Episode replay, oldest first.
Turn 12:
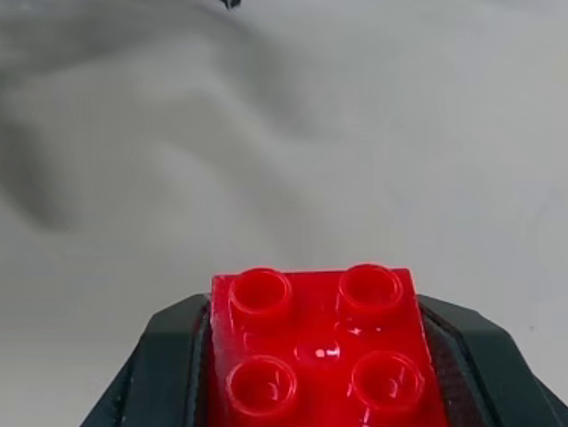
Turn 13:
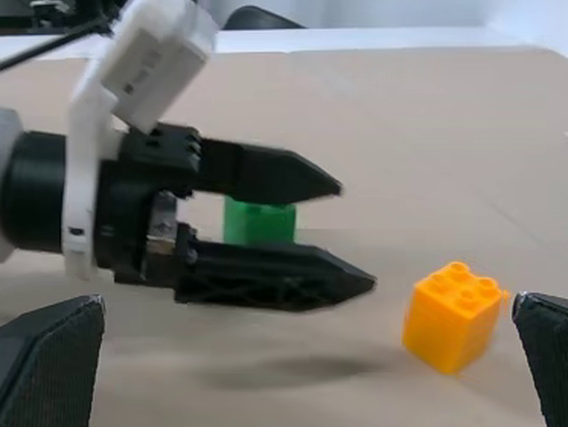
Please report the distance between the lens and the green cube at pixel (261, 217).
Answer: The depth is 30.8 cm.
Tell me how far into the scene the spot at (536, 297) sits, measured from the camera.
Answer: It's 9.8 cm away.
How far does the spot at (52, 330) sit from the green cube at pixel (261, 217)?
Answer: About 23.1 cm, straight-line.
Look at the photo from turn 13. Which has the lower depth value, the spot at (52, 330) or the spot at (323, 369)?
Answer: The spot at (52, 330) is nearer.
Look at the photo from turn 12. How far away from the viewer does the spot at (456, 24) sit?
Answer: Its depth is about 22.8 cm.
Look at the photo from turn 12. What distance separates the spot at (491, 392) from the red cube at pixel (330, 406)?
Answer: approx 1.9 cm
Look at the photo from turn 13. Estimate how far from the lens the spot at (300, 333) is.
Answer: I'd say 29.6 cm.
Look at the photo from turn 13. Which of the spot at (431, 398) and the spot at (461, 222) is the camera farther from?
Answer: The spot at (461, 222) lies farther out.
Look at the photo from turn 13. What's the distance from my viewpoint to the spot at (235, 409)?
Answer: It's 24.9 cm away.
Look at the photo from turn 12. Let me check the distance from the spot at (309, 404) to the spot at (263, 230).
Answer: Best guess: 9.2 cm.
